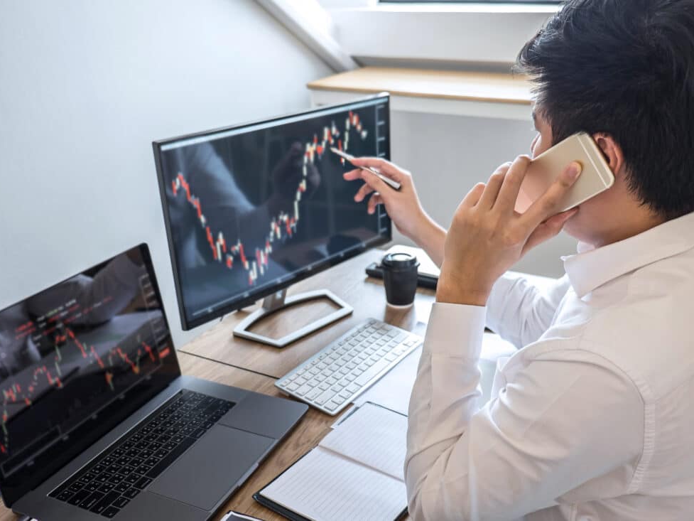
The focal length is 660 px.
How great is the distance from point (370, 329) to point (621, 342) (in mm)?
665

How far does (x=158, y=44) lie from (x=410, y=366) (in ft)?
3.00

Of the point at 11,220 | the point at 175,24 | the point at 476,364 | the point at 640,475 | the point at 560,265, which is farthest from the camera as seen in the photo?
the point at 560,265

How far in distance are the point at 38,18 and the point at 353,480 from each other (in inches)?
39.5

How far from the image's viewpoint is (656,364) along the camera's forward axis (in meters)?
0.70

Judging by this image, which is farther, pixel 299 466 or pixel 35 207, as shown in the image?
pixel 35 207

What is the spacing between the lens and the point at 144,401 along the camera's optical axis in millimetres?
1086

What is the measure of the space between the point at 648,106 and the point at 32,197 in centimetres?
109

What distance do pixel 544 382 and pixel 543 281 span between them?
729 millimetres

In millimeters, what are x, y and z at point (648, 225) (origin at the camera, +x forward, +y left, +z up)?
(803, -361, 42)

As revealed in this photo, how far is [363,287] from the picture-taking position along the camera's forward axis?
152 centimetres

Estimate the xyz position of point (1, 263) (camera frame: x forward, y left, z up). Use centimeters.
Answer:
(124, 65, -1)

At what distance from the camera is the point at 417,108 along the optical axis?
5.87 ft

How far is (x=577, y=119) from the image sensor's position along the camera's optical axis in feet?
2.55

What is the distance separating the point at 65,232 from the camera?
4.45 ft

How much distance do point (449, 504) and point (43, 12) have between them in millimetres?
1117

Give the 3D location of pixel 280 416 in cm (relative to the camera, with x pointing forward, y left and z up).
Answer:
(106, 11, -25)

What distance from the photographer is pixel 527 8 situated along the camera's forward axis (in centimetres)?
180

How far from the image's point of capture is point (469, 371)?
34.1 inches

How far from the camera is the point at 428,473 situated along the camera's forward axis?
808mm

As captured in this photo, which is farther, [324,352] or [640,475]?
[324,352]

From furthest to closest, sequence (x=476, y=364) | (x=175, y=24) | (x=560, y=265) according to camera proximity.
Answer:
1. (x=560, y=265)
2. (x=175, y=24)
3. (x=476, y=364)
